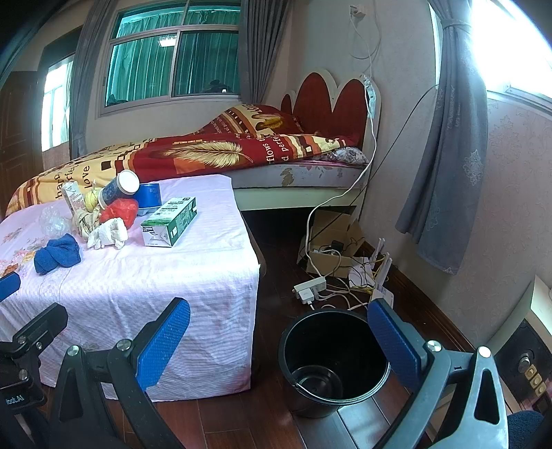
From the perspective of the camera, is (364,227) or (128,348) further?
(364,227)

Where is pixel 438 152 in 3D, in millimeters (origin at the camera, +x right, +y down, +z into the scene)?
(516, -277, 497)

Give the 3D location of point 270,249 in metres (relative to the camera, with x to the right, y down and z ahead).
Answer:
(-0.041, 0.061, 1.117)

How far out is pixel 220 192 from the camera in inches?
20.69

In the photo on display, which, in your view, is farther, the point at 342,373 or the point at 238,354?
the point at 342,373

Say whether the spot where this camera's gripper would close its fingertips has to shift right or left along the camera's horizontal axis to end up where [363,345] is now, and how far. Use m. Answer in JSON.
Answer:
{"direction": "right", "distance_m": 0.209}

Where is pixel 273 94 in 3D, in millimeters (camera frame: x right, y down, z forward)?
(-51, -1525, 1881)

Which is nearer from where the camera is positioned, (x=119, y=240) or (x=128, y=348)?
(x=128, y=348)

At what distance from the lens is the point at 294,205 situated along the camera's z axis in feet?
3.129

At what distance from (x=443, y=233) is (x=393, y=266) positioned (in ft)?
1.529

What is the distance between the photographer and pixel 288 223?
138.1cm

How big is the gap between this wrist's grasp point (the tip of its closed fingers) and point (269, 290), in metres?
0.744

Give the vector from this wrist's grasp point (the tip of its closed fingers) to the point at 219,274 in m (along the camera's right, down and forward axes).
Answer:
(-0.077, 0.010, 0.136)

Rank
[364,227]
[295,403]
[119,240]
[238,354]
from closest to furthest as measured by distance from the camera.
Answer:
[119,240]
[238,354]
[295,403]
[364,227]

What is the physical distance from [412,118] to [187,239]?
0.980 m

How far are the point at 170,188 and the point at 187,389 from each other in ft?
1.781

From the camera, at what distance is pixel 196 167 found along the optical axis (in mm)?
681

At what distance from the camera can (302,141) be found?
2.798 feet

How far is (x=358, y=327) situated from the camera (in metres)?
0.451

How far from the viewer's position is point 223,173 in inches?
29.32

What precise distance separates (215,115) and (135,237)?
199.4cm

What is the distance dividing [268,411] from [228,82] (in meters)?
2.615

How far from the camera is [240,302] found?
0.287 meters

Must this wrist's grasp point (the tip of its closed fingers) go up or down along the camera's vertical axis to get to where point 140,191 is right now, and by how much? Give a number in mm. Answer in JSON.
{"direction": "up", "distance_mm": 133}

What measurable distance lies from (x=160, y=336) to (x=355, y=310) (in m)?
0.819

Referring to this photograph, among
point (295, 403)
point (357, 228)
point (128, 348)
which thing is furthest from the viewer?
point (357, 228)

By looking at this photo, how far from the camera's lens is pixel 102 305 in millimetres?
211
